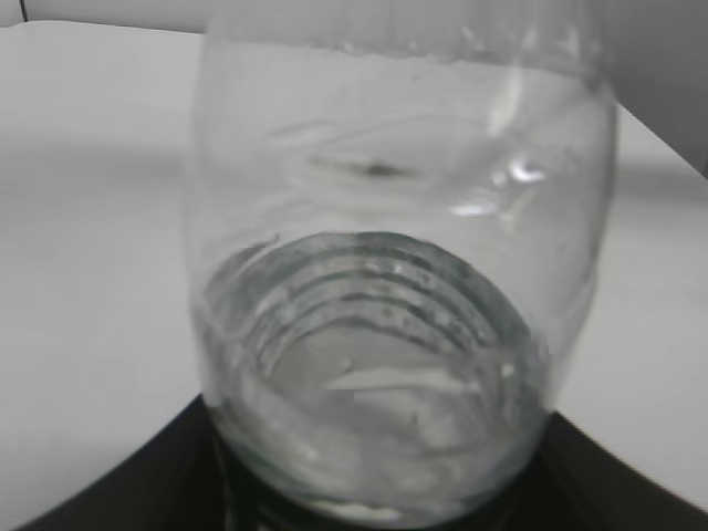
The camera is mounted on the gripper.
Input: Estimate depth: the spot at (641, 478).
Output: Somewhere near 77 mm.
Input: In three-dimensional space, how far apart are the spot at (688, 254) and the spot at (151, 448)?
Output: Around 261 mm, point to point.
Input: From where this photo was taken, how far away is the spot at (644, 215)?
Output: I'd estimate 295 mm.
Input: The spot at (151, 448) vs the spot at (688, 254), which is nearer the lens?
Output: The spot at (151, 448) is closer.
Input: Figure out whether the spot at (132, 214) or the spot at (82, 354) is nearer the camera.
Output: Going with the spot at (82, 354).
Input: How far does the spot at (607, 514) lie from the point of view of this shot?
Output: Maybe 68 mm.
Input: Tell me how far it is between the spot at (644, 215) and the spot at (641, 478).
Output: About 252 mm.
